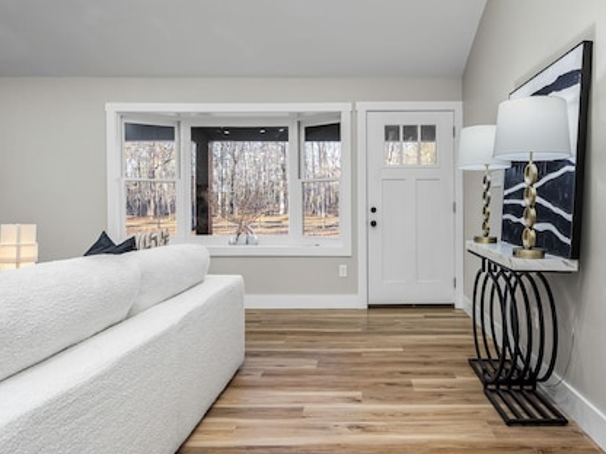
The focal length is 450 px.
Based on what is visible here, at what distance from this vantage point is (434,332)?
3.44m

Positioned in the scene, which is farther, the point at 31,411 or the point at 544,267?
the point at 544,267

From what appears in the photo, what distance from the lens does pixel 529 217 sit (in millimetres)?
1968

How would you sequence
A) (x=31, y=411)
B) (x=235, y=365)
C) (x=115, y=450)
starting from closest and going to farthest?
(x=31, y=411) < (x=115, y=450) < (x=235, y=365)

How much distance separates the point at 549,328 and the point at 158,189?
12.5ft

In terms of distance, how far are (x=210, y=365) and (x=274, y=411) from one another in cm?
38

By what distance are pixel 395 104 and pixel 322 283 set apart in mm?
1851

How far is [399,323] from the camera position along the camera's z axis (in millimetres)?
3734

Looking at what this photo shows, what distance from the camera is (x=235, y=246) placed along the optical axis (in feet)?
14.8

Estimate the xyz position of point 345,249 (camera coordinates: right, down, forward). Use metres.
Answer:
(0.42, 0.21, 4.30)

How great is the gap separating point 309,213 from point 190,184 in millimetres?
1265

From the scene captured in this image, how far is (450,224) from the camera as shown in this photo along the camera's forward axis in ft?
13.6

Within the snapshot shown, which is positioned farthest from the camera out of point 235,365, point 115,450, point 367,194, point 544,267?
point 367,194

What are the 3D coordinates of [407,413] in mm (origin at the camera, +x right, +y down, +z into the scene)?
(505, 894, 2146)

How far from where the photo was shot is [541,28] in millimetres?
2353

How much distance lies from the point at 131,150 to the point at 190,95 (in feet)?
2.77

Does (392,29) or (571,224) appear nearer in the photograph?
(571,224)

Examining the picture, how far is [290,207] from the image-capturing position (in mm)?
4675

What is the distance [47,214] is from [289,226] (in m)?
2.27

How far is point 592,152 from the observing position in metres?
1.83

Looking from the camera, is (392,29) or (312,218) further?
(312,218)

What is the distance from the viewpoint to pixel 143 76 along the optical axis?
442cm

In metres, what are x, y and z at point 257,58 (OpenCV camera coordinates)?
(-0.40, -1.52, 4.09)
